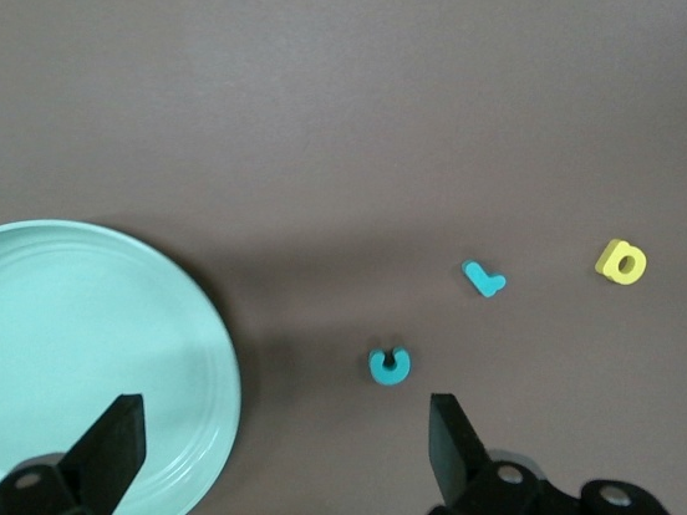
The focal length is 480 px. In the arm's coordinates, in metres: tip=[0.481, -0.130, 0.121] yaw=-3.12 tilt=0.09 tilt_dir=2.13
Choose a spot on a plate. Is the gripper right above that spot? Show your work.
Plate: pixel (47, 319)
Spot straight below the gripper: (291, 289)
Error right in the picture ≈ -0.143 m
Error up in the picture ≈ -0.012 m
Picture right, in the arm's axes = (cos(yaw), sin(yaw)) = (cos(-3.12), sin(-3.12)) = (-1.000, -0.022)
Picture up, in the arm's axes = (-sin(yaw), cos(yaw)) = (0.022, -1.000)
Move = error right × picture right + error up × picture up = -0.143 × (-1.000, -0.022) + (-0.012) × (0.022, -1.000) = (0.143, 0.015) m
New position = tip + move = (0.481, -0.130) + (0.143, 0.015) = (0.624, -0.115) m
Length of the move = √(0.143² + 0.015²) = 0.144 m
Lined up (within 0.02 m)? 0.144 ≥ 0.02, so no
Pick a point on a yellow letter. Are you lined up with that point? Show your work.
Yellow letter: pixel (622, 263)
Spot straight below the gripper: (291, 289)
Error right in the picture ≈ 0.210 m
Error up in the picture ≈ 0.008 m
Picture right, in the arm's axes = (cos(yaw), sin(yaw)) = (cos(-3.12), sin(-3.12)) = (-1.000, -0.022)
Picture up, in the arm's axes = (-sin(yaw), cos(yaw)) = (0.022, -1.000)
Move = error right × picture right + error up × picture up = 0.210 × (-1.000, -0.022) + 0.008 × (0.022, -1.000) = (-0.210, -0.013) m
New position = tip + move = (0.481, -0.130) + (-0.210, -0.013) = (0.271, -0.143) m
Length of the move = √((-0.210)² + (-0.013)²) = 0.210 m
Lined up (within 0.02 m)? 0.210 ≥ 0.02, so no
